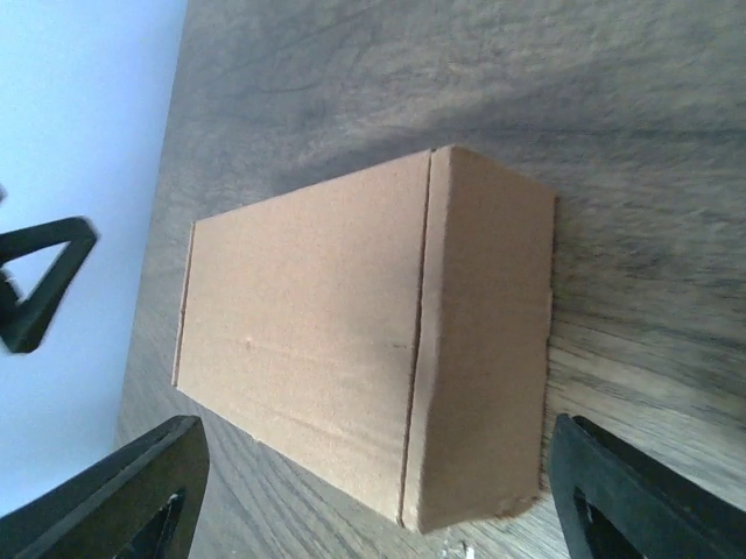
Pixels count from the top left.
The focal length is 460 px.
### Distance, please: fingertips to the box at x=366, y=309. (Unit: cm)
3.7 cm

